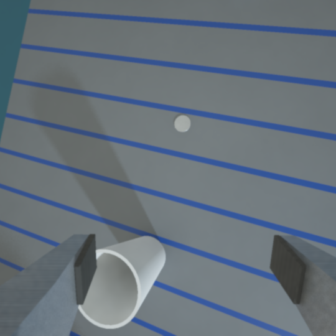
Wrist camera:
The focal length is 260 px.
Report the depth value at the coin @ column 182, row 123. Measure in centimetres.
34.5 centimetres
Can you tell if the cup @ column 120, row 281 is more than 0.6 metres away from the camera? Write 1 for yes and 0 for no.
0
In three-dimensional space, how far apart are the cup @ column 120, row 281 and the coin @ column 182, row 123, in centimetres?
21.3 centimetres
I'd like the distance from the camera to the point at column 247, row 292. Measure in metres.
0.317 metres
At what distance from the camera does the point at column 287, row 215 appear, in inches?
12.1 inches
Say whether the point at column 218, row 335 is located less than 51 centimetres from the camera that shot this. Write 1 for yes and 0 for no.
1
